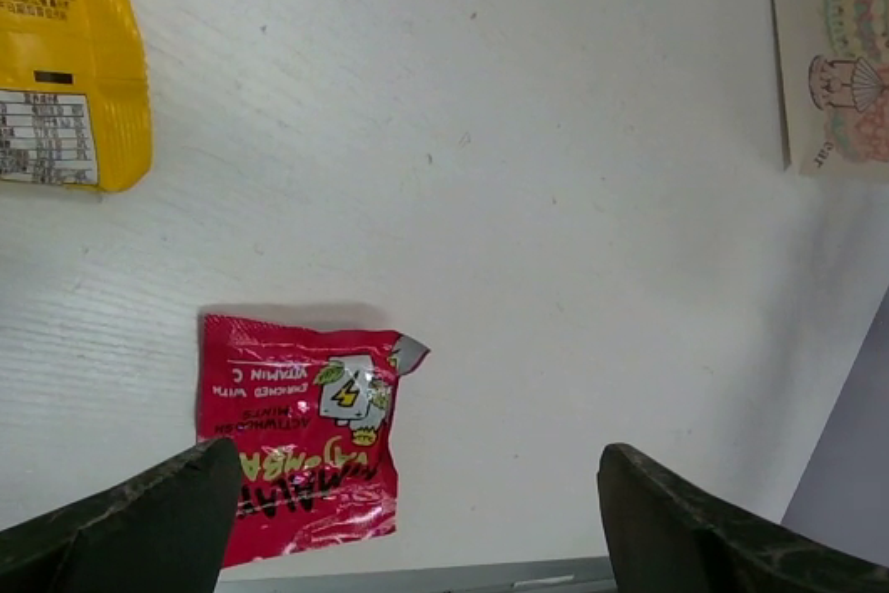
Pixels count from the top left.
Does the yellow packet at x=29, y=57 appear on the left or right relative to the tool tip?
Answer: left
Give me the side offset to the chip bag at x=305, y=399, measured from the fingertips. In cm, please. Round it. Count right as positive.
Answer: -5
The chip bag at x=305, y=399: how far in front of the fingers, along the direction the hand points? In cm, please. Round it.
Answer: 7
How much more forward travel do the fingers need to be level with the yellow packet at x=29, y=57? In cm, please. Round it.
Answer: 8
